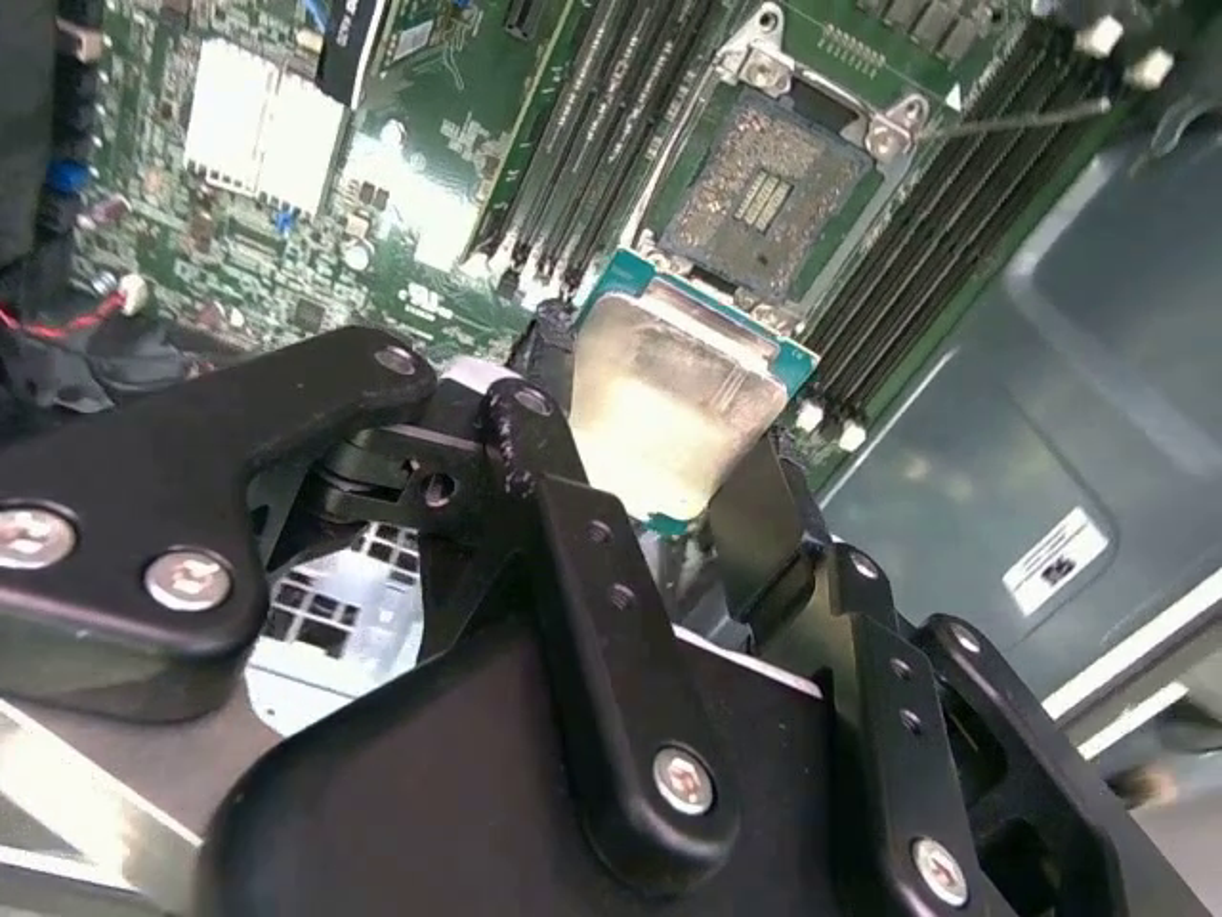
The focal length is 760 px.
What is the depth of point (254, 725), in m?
0.06
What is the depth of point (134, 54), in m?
0.24
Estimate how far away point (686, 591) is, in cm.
38.7
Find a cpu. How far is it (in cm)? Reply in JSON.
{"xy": [669, 411], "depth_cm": 14.6}
